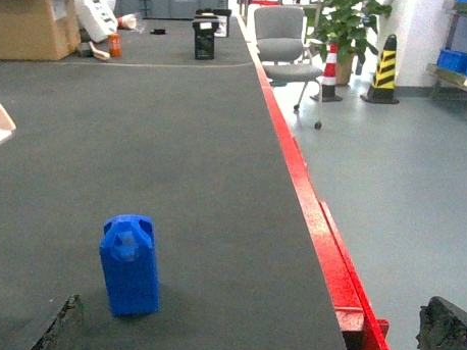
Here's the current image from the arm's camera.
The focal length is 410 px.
The gap from the gripper tips to the red edge strip at (343, 282) is around 381 millimeters.
